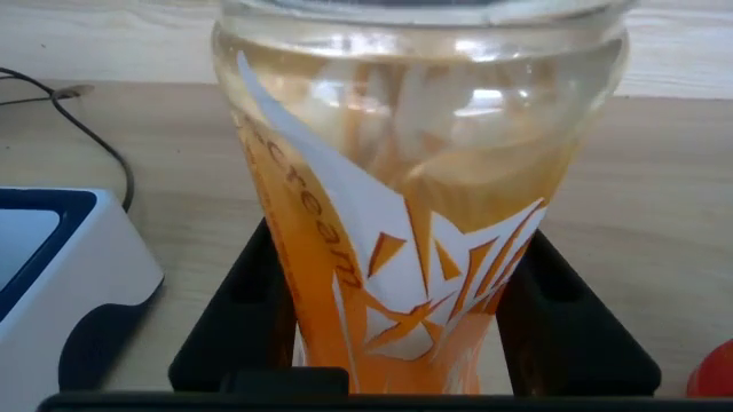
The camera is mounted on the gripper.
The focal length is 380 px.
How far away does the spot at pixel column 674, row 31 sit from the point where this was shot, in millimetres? Estimated at 320 mm.
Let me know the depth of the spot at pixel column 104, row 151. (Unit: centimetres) It's 29.9 cm away.
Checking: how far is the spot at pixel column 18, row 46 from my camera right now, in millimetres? The camera is 422 mm from the spot at pixel column 18, row 46.
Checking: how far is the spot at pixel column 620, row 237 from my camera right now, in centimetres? Maybe 21.3 cm.
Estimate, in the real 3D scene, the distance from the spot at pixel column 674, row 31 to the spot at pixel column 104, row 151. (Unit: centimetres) Looks like 48.6 cm.
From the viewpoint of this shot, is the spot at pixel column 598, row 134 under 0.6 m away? yes
